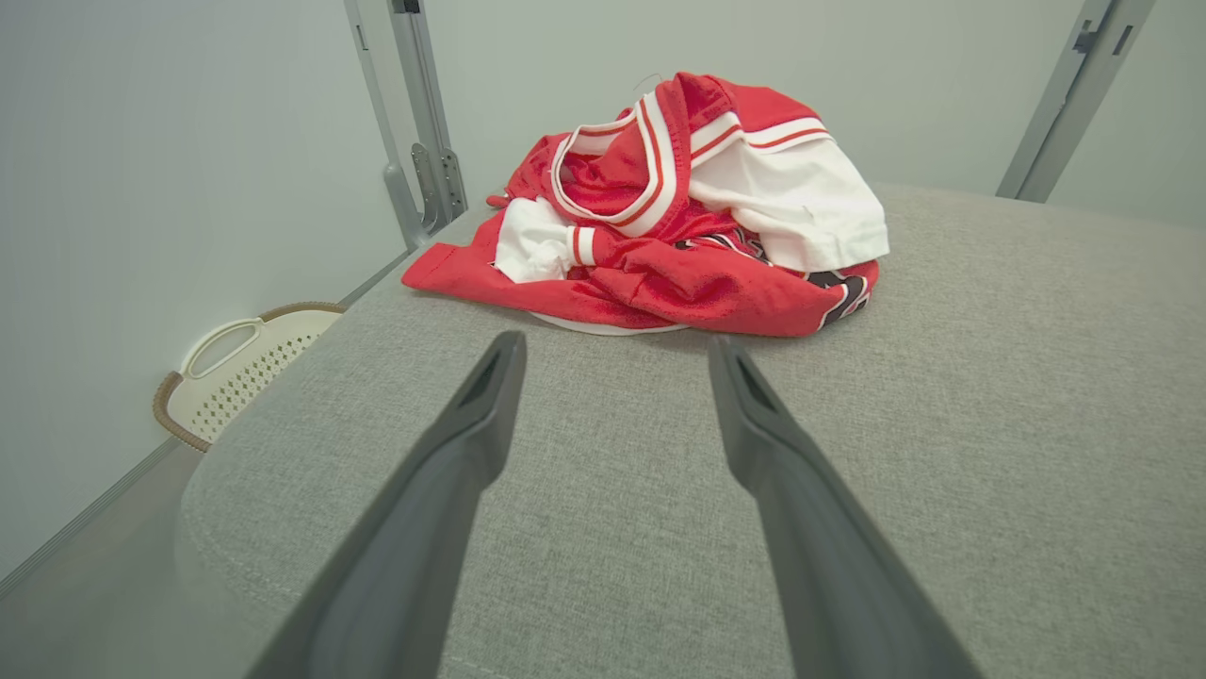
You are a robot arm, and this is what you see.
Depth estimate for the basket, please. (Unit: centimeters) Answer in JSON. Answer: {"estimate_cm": 58}
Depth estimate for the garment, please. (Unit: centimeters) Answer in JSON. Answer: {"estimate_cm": 26}
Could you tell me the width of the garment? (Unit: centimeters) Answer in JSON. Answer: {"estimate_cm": 14}
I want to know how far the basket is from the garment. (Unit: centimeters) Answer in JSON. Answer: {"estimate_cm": 62}
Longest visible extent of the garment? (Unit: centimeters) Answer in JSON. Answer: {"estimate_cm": 30}
